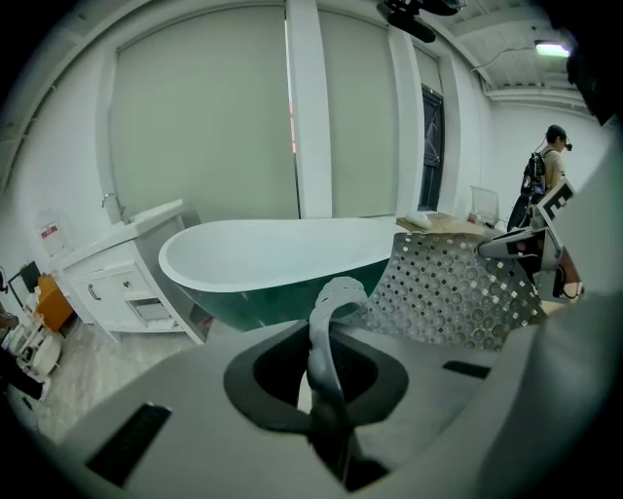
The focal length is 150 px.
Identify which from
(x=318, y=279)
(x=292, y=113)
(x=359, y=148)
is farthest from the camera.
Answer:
(x=359, y=148)

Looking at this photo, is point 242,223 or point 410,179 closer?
point 242,223

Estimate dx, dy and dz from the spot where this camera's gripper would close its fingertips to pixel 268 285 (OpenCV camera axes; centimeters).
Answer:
(-12.4, 4.2, 26.9)

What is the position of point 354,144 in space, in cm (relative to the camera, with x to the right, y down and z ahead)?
(36.4, -88.1, 106.0)

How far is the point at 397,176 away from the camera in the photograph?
129.4 centimetres

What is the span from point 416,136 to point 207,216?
6.251 feet

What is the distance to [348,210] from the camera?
1.316 metres

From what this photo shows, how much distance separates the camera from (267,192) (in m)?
1.064

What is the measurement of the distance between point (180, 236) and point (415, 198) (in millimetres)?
1808

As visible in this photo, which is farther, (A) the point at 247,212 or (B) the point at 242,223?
(A) the point at 247,212

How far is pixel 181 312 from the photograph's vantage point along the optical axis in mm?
638

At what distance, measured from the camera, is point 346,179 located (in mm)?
1182

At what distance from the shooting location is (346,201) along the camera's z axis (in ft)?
4.171

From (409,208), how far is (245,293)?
1558 mm

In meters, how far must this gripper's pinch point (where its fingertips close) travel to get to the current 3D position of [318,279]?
0.327

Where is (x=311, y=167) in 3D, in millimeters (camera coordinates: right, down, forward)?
(-3, -557, 921)

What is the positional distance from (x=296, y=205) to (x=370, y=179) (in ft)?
2.395

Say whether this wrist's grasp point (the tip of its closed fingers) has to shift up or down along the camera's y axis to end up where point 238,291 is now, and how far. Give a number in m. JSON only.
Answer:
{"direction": "down", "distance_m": 0.055}

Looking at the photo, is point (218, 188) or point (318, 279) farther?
point (218, 188)

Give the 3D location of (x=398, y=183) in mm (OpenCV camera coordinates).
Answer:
(892, -674, 1308)

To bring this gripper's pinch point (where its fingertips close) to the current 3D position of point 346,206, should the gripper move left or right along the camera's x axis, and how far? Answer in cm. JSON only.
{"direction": "right", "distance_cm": 30.7}

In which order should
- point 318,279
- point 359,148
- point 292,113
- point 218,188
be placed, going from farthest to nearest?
point 359,148 > point 218,188 > point 292,113 > point 318,279

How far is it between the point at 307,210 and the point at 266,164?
0.460 meters

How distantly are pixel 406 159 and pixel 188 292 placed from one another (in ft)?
5.881

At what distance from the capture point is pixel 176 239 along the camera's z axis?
1.772 feet

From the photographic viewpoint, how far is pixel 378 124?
1.014 metres

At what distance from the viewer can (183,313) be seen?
652 millimetres
